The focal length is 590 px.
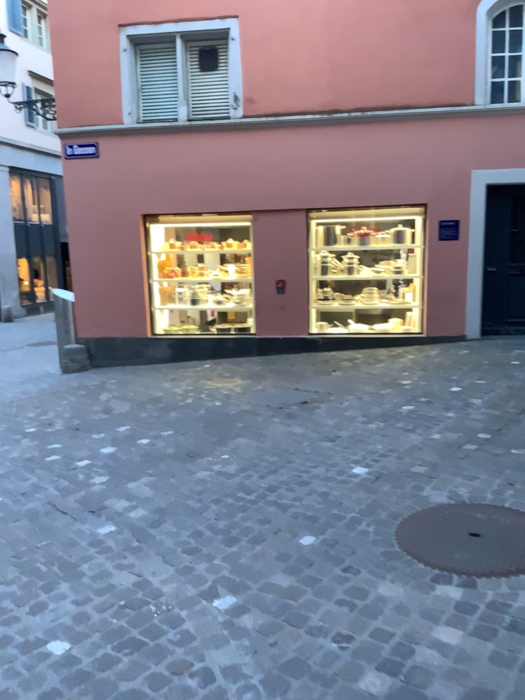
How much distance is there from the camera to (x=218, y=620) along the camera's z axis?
2.20 m

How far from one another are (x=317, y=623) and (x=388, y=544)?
68 cm

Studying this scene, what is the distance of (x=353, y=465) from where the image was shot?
3.74 meters

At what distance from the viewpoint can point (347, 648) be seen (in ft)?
6.52

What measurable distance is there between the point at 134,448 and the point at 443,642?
3008 mm

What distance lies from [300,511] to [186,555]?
68 centimetres

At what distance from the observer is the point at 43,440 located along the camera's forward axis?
493 centimetres

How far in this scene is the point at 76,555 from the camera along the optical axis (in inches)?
110

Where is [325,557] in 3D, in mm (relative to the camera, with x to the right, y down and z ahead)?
(284, 955, 2600)

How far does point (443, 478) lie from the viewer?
3406 millimetres

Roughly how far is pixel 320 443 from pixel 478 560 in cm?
185

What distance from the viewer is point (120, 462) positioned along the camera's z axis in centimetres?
420

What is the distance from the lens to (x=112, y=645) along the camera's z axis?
2.07 metres

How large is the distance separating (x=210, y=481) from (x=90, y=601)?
53.6 inches

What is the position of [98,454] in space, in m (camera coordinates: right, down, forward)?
(-1.23, 0.84, 4.44)

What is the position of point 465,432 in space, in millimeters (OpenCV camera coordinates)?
(1456, 642, 4199)

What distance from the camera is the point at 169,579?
2510mm
